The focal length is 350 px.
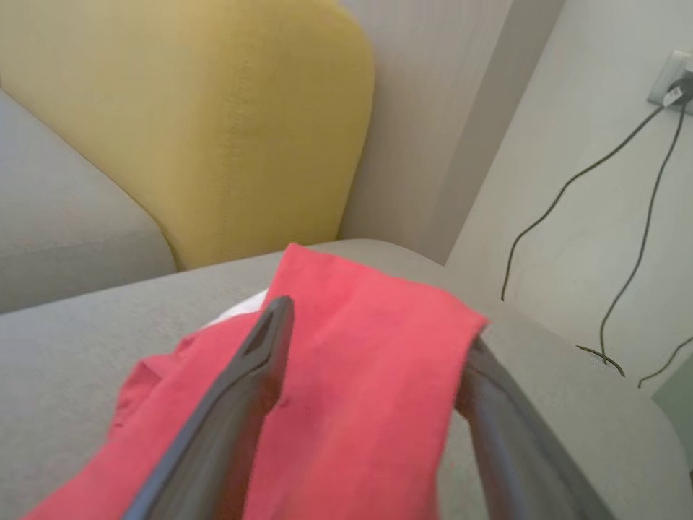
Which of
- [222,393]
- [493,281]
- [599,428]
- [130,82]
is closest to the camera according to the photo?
[222,393]

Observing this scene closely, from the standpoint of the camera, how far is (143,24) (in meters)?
0.504

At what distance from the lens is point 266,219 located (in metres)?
0.569

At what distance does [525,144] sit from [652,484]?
2.127 ft

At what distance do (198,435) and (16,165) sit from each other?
673 millimetres

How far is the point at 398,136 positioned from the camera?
0.644 metres

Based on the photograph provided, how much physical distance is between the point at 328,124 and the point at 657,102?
58.0 centimetres

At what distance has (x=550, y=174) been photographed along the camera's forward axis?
0.719m

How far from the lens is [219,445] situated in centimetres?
6.4

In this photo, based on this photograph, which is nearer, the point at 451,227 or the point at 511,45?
the point at 511,45

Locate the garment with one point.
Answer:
[366, 376]

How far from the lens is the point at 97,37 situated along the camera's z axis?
22.90 inches

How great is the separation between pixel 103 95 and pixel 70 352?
0.532m

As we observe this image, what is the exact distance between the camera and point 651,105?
0.601 meters

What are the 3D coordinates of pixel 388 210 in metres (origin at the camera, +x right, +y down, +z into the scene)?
(0.081, -0.095, 0.686)

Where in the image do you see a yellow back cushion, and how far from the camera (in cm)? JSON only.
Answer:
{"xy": [185, 130], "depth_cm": 47.7}

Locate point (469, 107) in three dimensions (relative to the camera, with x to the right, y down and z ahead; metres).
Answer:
(0.199, -0.246, 0.569)

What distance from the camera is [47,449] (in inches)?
6.98

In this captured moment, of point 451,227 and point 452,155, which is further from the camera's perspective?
point 451,227
